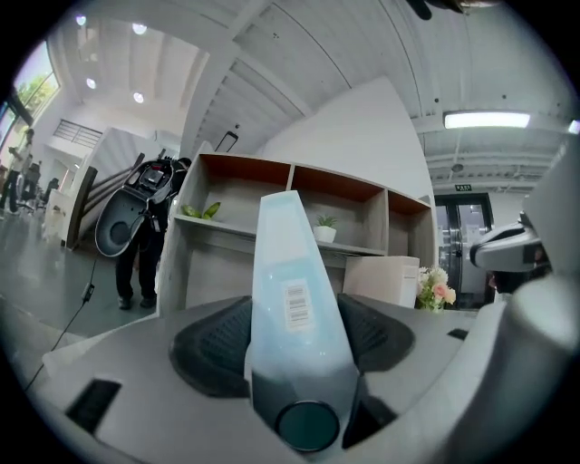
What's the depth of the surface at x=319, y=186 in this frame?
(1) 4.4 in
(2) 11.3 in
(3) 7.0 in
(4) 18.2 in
4
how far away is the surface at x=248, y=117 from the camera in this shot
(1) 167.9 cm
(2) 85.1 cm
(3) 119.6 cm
1
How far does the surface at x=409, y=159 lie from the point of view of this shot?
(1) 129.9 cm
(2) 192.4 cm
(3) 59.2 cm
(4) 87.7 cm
3
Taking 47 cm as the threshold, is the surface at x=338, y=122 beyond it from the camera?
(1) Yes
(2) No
1
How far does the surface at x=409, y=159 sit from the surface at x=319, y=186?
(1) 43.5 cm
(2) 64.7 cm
2
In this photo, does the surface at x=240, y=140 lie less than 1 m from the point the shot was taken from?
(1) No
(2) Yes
1
